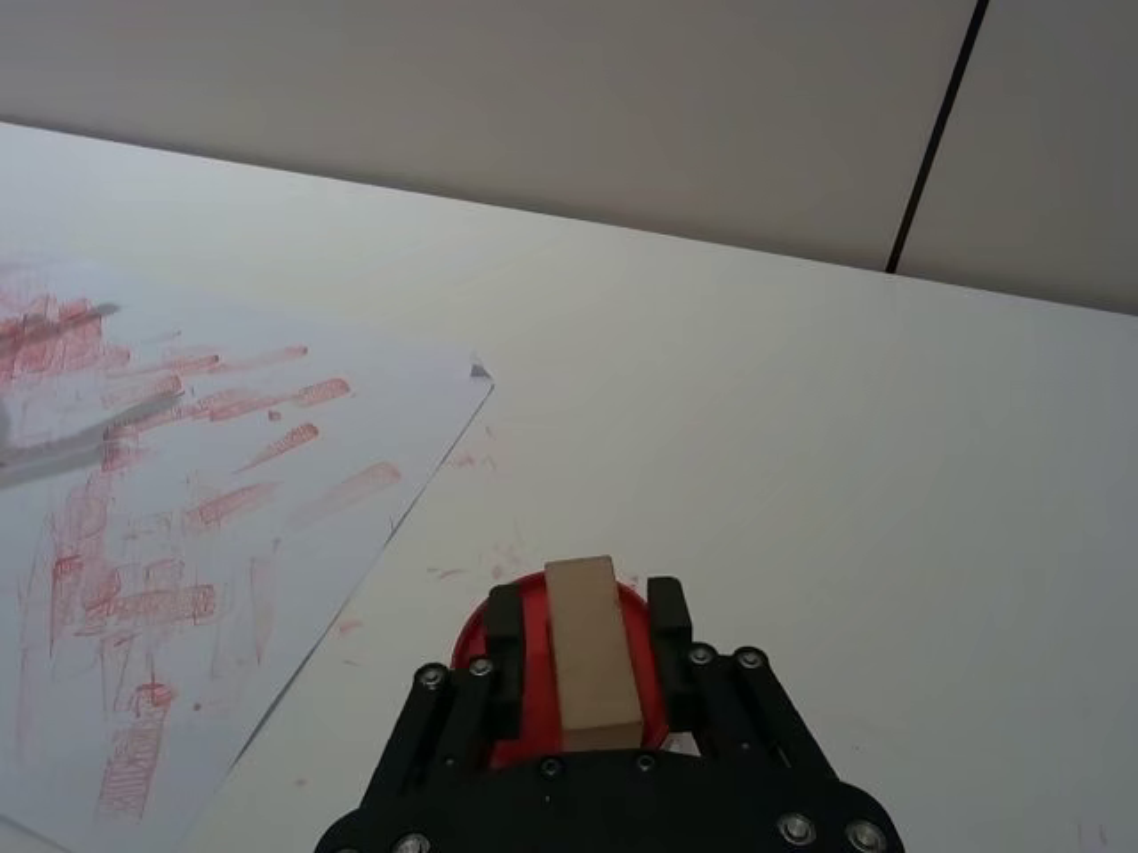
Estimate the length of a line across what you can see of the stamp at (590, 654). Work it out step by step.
Actual size ≈ 1.6 cm
Edge pixels: (556, 658), (628, 650)
Size in the image = √((628 − 556)² + (658 − 650)²) = 72 px
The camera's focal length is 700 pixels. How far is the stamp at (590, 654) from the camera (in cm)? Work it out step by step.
Distance from the camera = focal length × actual size ÷ size in the image = 700 × 1.6 ÷ 72 = 15.6 cm
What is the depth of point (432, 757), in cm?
12.5
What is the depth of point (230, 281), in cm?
35.4
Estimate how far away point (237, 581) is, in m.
0.236
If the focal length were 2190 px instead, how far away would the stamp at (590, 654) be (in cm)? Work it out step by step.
Distance from the camera = focal length × actual size ÷ size in the image = 2190 × 1.6 ÷ 72 = 48.7 cm
